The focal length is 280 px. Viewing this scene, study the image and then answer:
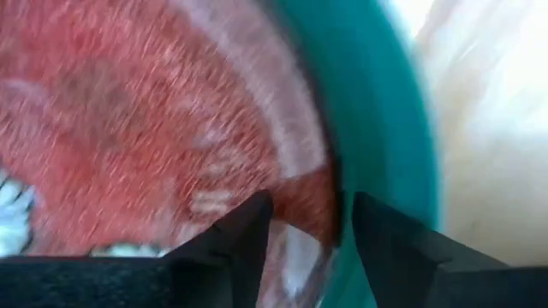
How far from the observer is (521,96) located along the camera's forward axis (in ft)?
0.374

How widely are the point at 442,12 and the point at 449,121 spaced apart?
0.044 metres

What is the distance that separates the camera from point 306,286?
11.7cm

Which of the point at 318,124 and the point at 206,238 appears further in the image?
the point at 318,124

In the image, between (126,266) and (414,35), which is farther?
(414,35)

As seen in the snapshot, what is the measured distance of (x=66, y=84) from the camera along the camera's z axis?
11.0 centimetres

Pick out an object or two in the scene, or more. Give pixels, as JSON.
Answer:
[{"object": "green plate", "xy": [376, 111]}]

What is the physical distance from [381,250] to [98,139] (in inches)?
4.50

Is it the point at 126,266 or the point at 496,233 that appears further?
the point at 496,233

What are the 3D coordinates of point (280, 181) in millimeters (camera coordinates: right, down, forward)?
(2, 10, 112)

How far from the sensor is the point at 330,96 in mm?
108

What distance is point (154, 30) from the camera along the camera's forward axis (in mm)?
105

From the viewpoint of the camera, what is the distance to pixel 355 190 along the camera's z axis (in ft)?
0.368

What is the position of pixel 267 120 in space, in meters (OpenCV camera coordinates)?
(-0.003, -0.014, 0.109)

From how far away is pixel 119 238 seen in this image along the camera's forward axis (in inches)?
4.74

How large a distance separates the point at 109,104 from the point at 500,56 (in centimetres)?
16.0

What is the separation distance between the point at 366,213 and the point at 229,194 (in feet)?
0.180

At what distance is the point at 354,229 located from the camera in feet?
0.323
